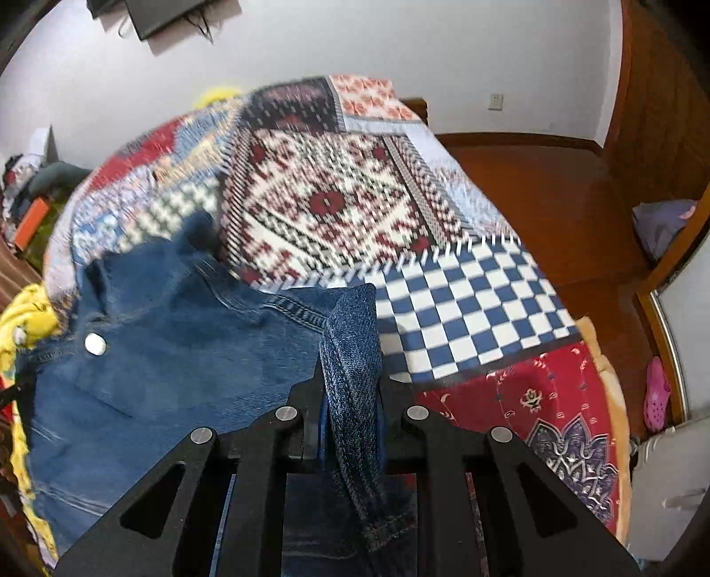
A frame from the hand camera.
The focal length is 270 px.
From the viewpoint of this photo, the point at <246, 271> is 23 centimetres away.
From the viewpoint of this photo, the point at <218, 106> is 36 centimetres away.
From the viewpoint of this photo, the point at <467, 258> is 20 centimetres away.
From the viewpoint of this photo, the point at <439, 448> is 6 centimetres away.
